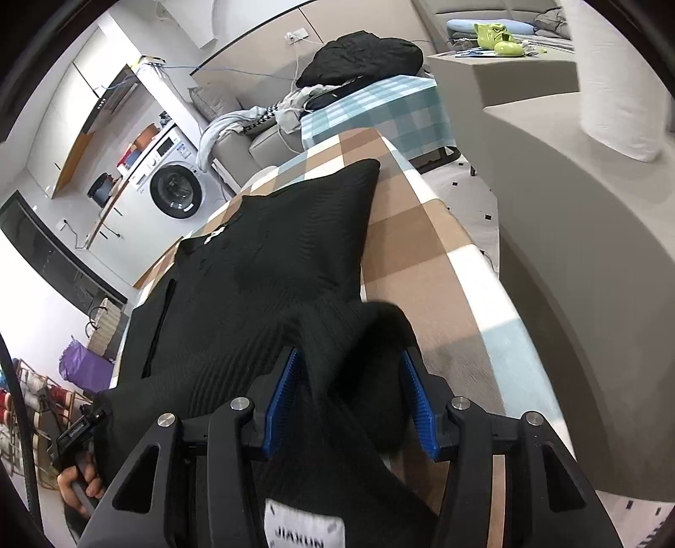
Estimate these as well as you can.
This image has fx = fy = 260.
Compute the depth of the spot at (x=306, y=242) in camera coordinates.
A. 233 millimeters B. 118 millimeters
A.
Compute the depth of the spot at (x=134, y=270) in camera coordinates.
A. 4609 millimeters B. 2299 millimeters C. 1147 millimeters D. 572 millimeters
B.
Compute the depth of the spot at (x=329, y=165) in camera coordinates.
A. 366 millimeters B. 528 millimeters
A.
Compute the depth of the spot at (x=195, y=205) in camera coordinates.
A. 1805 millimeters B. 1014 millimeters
A.
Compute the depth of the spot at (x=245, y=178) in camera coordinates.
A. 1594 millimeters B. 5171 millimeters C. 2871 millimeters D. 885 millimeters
A.
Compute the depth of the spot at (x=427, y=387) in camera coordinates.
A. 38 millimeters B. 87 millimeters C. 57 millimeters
B.
